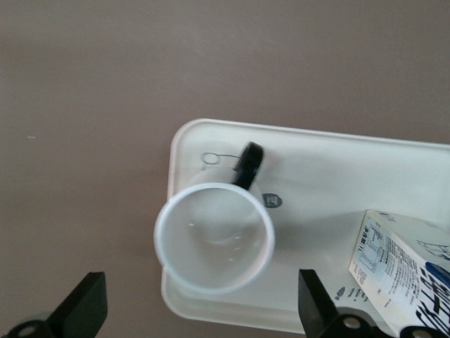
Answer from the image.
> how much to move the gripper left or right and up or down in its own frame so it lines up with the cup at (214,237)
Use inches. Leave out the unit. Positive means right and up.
[-0.1, -1.7]
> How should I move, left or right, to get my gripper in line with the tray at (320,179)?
right
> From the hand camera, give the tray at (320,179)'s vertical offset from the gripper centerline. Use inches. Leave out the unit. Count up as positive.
0.8
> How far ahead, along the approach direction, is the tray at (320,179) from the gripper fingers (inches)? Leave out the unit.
6.8
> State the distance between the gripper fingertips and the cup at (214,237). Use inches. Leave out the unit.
7.4
